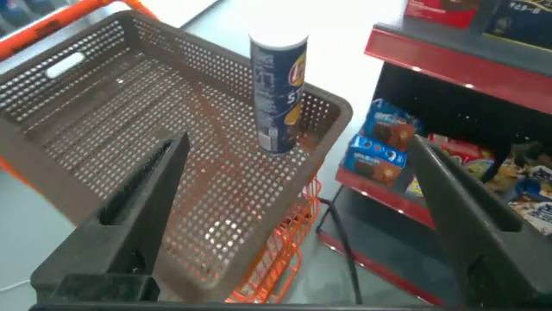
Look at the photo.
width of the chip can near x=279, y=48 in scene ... 6.3cm.
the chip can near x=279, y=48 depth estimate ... 30.2cm.
